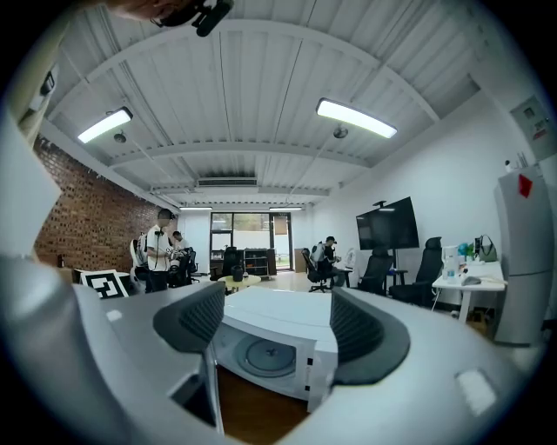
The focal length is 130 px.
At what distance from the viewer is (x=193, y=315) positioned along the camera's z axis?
2.10 inches

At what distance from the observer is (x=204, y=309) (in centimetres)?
6.2

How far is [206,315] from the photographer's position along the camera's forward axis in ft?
0.206

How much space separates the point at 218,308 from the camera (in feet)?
0.243

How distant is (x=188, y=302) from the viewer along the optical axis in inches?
2.11
